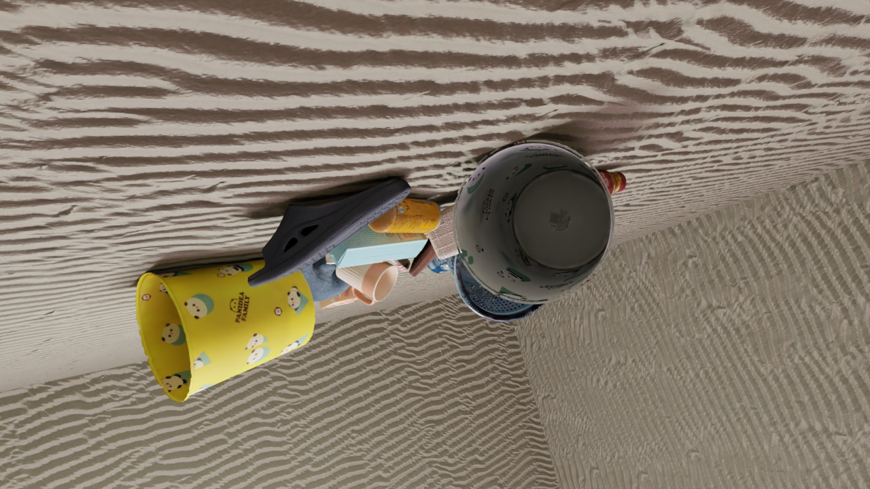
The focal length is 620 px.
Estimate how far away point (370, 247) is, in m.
1.03
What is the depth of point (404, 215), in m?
0.99
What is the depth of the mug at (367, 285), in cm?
132.0
